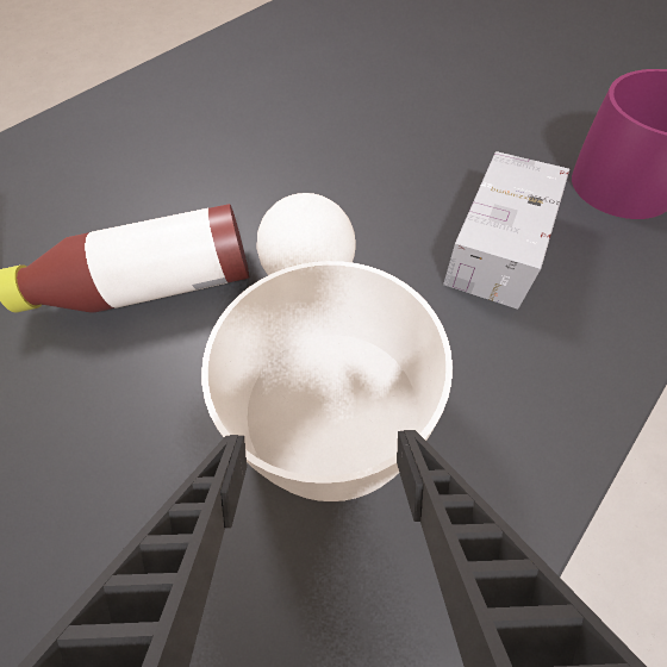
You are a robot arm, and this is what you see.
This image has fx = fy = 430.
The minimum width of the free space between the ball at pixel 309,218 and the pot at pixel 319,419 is 1.6 centimetres.
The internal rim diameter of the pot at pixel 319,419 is 11.3 centimetres.
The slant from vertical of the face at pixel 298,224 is 67 degrees.
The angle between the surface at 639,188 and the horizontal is 86 degrees.
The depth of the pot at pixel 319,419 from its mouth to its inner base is 6.5 centimetres.
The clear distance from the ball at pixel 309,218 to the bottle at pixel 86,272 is 1.1 centimetres.
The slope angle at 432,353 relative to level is 87 degrees.
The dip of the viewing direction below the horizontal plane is 58 degrees.
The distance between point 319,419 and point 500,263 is 14.9 centimetres.
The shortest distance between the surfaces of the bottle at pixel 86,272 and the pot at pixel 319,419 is 5.1 centimetres.
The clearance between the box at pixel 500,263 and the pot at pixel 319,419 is 6.5 centimetres.
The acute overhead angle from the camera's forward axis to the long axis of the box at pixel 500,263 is 29 degrees.
